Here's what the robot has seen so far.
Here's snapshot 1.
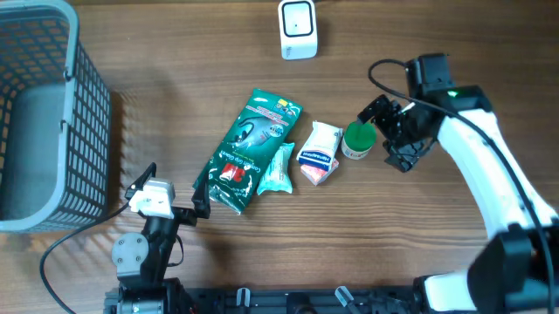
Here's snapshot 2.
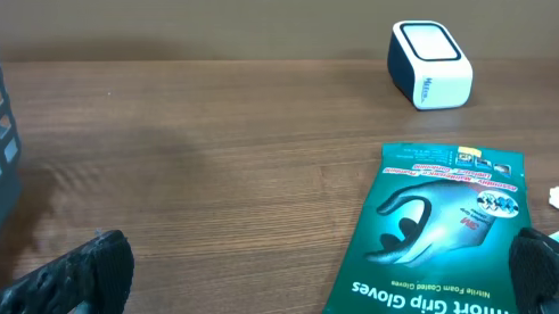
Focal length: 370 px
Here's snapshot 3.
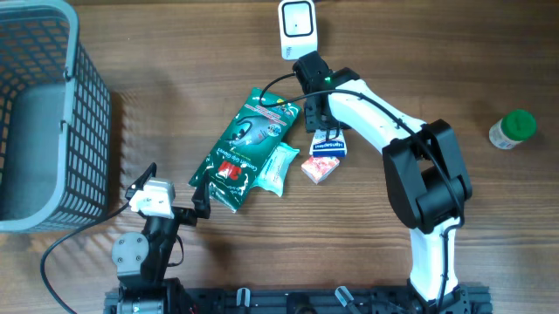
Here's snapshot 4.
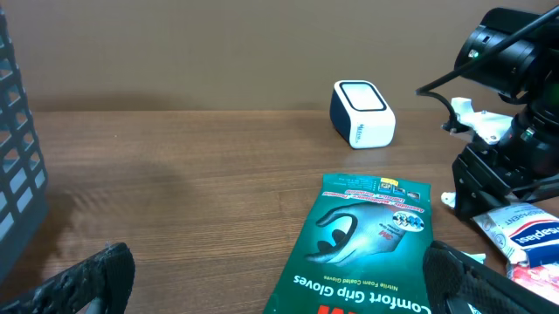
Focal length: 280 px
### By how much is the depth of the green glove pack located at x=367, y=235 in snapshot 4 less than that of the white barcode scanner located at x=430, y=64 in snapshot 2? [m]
0.200 m

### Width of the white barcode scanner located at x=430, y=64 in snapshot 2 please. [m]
0.120 m

